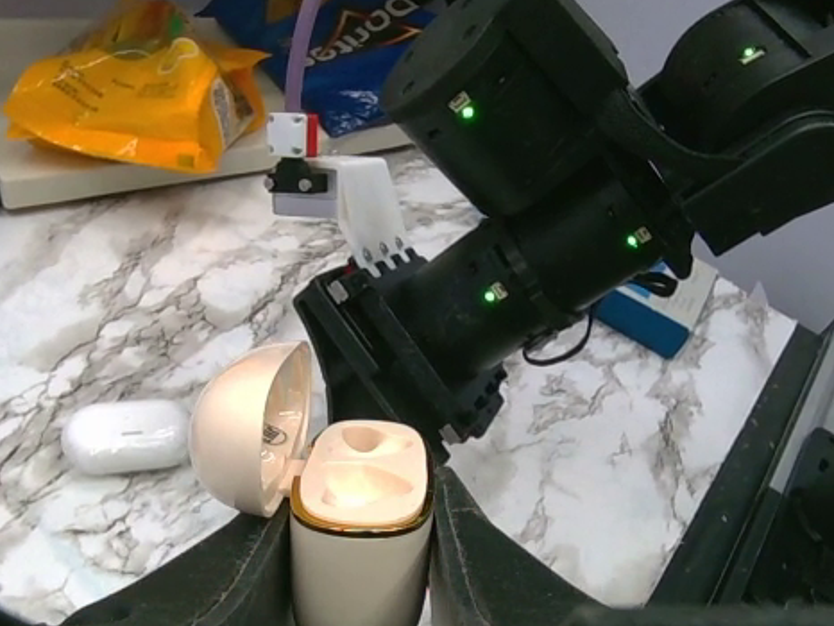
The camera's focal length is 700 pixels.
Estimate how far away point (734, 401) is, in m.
0.55
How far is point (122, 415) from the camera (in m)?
0.36
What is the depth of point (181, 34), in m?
0.49
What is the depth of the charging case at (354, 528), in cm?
11.0
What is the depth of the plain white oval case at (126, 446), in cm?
37.5
